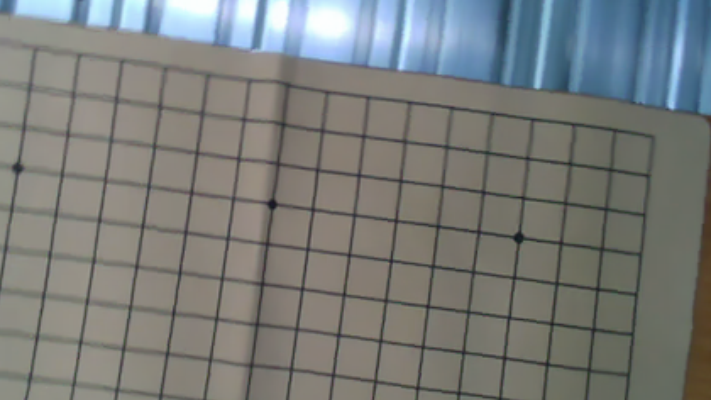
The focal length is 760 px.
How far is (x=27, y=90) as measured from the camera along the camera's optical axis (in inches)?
16.24

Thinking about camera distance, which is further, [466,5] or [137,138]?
[466,5]

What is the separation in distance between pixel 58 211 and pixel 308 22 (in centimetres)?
17.6

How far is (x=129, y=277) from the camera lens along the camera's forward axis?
1.350 ft

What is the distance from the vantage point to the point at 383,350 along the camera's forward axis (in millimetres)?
428

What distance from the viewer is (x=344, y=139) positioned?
1.424 feet

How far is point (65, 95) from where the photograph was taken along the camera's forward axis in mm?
415

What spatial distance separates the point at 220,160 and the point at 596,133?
0.708 feet

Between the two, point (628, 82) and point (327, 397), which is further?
point (628, 82)

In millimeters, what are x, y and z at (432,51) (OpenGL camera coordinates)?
(44, 85, -449)

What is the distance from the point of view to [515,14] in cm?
45.8

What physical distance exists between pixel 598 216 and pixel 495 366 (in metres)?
0.10

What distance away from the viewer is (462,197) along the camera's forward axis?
0.44 metres

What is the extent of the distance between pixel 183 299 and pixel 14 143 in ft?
0.41

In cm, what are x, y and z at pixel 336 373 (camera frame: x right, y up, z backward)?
(-1.1, -9.7, -42.4)

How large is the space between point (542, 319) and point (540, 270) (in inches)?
1.09

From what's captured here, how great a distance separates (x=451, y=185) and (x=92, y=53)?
21.4 cm

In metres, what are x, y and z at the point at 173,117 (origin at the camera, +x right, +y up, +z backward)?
(-0.101, 0.046, -0.421)

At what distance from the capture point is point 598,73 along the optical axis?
1.514ft

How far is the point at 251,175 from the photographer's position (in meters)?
0.42

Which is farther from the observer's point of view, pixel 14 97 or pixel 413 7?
pixel 413 7
